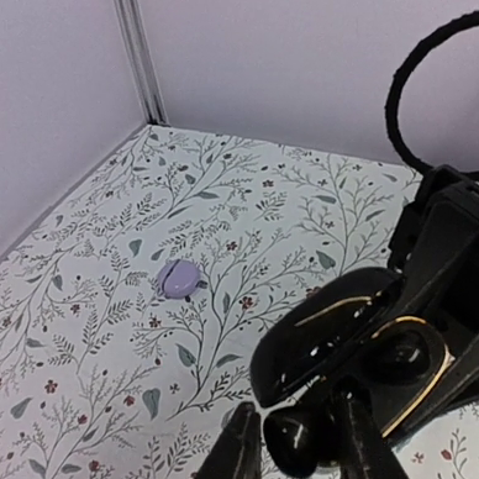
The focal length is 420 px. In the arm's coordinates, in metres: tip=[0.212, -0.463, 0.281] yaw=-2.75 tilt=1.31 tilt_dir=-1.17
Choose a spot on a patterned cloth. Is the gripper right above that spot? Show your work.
Patterned cloth: at (74, 388)
Where the gripper would land: (301, 417)
Offset right in the image ≈ -0.250 m
Offset up in the image ≈ 0.121 m
Image right, in the arm's axes = (cos(yaw), sin(yaw)) = (cos(-2.75), sin(-2.75)) = (-0.924, -0.382)
Image up, in the arm's axes = (-sin(yaw), cos(yaw)) = (0.382, -0.924)
Move = offset right · image right + offset up · image up = -0.250 · (-0.924, -0.382) + 0.121 · (0.382, -0.924) = (0.277, -0.016) m
New position = tip + move = (0.212, -0.463) + (0.277, -0.016) = (0.489, -0.479) m
Length of the move = √(0.277² + (-0.016)²) = 0.277 m
Lined up (within 0.02 m)? 0.277 ≥ 0.02, so no
